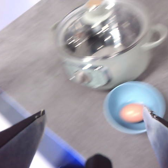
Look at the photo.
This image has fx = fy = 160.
Q: Give the lateral move that would center the gripper on the steamer at 103,46. Round it. Spell it out.
A: Three centimetres right.
Q: Must the jaws be moved left so they line up with the plate at 135,93? True or false?
A: False.
Q: How far forward, along the gripper's axis, is the steamer at 103,46 from the tips of the jaws? Round it. Spell it out.
A: Forty-one centimetres.
Q: fingertips to the plate at 135,93, forward component along the tool axis only? Round it. Spell it out.
A: Twenty-three centimetres.
